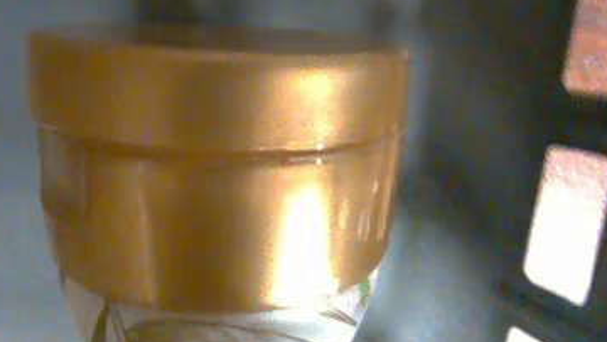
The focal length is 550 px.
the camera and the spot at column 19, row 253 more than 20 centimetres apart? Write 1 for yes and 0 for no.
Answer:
0
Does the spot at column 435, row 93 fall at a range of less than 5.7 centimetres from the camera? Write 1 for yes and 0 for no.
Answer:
0
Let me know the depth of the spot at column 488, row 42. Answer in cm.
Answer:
about 11.0 centimetres
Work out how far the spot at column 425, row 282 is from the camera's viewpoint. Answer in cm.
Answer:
about 12.4 centimetres
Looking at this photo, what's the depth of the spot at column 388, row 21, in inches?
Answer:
about 4.3 inches
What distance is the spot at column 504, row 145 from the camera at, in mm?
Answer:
about 111 millimetres
